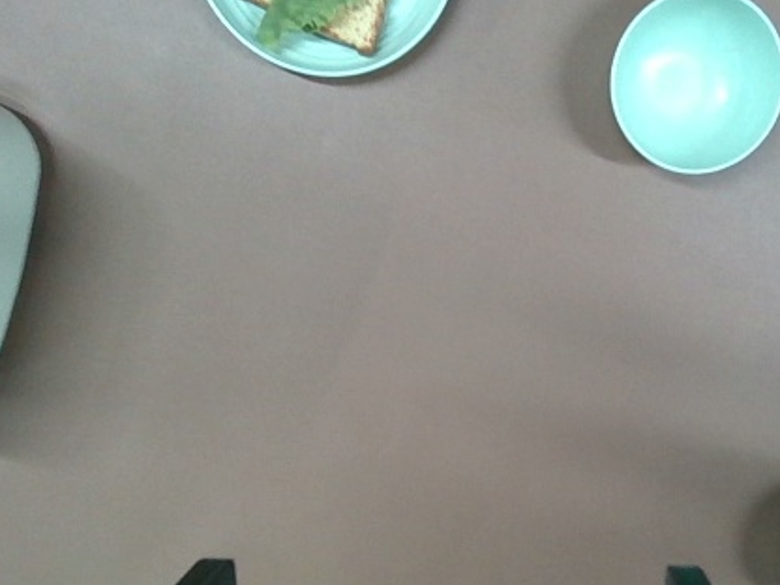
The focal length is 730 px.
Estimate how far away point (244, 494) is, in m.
0.655
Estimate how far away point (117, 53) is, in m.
0.561
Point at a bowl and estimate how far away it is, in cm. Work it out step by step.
Pixel: (698, 83)
Edges: (633, 145), (764, 14)
Span in pixels = √((764 - 633)² + (145 - 14)²) = 185 px
True span ≈ 13.7 cm
Depth = focal length · true span / span in pixels = 730 · 13.7 / 185 = 54.1 cm
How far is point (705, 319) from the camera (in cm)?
64.4
